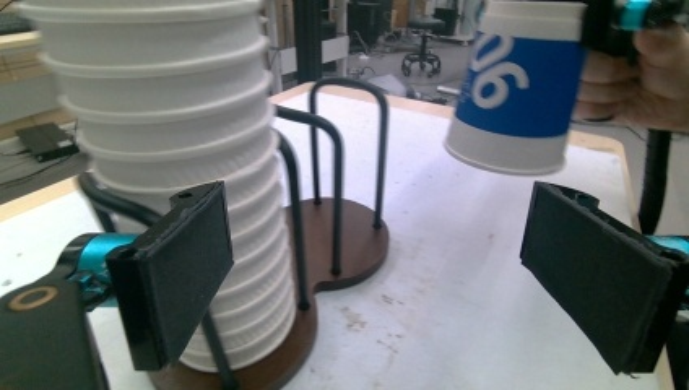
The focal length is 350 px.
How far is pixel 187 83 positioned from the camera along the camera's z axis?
4.51 inches

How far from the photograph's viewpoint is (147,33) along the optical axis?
0.337 ft

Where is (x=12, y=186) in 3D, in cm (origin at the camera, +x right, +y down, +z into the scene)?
(-147.7, -3.9, 155.6)

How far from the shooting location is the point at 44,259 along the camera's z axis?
0.284 m

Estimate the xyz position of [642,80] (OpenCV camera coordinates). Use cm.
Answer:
(21.7, -8.3, 25.5)

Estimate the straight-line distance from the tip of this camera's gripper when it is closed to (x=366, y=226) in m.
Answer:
0.197

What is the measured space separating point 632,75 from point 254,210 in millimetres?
280

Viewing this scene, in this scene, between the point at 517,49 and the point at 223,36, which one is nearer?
the point at 223,36

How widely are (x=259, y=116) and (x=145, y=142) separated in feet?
0.141

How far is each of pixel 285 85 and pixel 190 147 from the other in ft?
7.198

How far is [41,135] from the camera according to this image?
1.893 meters

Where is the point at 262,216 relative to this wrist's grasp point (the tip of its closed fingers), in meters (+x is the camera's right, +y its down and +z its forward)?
(-0.047, 0.003, 0.049)

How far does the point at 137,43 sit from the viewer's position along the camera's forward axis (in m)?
0.103

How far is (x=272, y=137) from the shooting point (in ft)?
0.525

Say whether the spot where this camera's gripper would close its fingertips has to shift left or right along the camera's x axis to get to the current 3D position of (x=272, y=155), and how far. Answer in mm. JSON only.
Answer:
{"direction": "left", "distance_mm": 42}

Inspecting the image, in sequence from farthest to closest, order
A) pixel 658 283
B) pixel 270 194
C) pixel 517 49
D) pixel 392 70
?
pixel 392 70, pixel 517 49, pixel 270 194, pixel 658 283

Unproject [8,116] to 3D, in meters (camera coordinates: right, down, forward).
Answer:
(-1.391, -0.326, 1.452)

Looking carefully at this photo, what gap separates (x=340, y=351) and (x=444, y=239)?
14.2 cm

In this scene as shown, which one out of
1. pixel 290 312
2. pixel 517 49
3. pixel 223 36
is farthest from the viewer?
pixel 290 312

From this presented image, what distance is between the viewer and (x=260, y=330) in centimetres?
19.1

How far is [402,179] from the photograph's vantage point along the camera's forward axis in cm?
39.8

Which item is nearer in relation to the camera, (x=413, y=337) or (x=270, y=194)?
(x=270, y=194)

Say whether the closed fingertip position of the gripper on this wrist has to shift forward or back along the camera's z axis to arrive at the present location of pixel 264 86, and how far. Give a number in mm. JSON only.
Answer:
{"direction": "forward", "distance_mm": 28}

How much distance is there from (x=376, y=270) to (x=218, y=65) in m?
0.201

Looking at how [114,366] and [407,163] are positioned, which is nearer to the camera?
[114,366]

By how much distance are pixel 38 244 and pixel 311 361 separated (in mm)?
262

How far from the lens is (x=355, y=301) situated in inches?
9.99
